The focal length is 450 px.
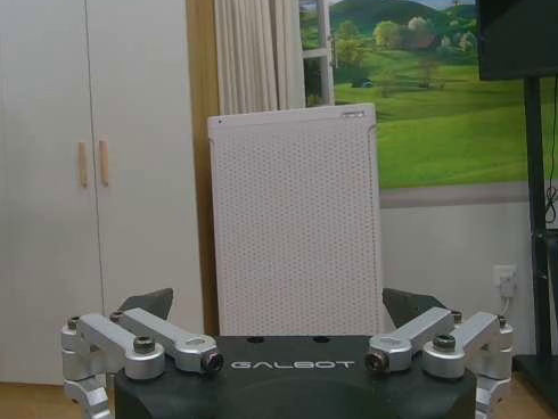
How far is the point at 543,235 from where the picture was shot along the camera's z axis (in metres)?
1.638

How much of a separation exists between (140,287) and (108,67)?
2.653ft

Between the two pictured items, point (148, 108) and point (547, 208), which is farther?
point (547, 208)

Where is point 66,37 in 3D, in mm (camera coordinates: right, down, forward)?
(-790, -641, 1595)

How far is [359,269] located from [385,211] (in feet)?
1.815

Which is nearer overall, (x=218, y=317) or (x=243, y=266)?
(x=243, y=266)

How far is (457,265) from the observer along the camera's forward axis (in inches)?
74.44

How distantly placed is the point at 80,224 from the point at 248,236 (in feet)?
2.161

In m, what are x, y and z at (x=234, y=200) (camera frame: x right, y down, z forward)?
(-0.152, -0.028, 1.492)

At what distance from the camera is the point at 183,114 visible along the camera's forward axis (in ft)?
5.061

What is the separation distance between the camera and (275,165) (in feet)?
4.795

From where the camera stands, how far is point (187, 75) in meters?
1.532

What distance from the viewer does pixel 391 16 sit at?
1863mm

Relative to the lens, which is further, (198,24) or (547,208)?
(547,208)

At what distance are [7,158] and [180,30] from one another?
84.3cm

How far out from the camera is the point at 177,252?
1.578 m

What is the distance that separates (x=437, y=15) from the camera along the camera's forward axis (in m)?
1.830
